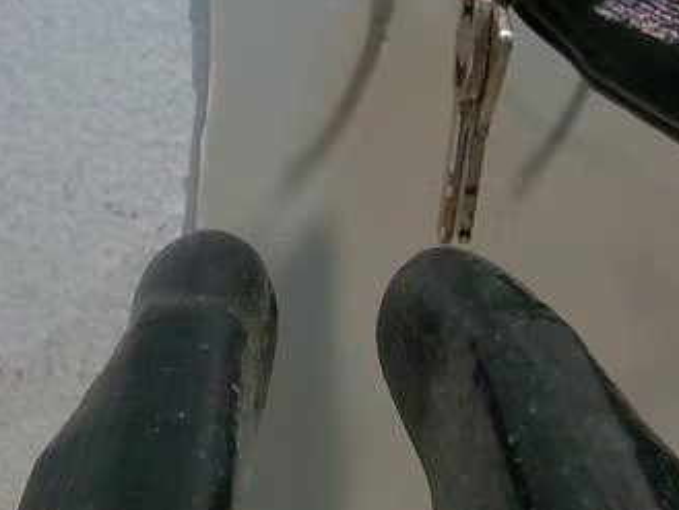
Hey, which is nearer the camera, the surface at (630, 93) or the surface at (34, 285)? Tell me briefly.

The surface at (630, 93) sits closer.

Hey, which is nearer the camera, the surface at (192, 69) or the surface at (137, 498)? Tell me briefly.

The surface at (137, 498) sits closer.

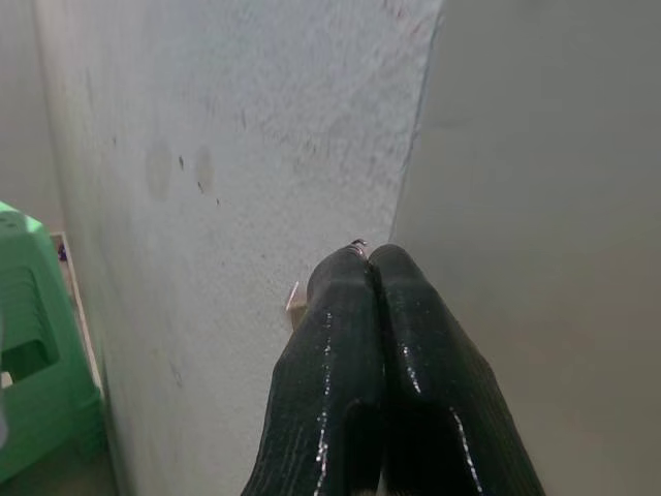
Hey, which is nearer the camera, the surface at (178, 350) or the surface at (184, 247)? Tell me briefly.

The surface at (184, 247) sits closer.

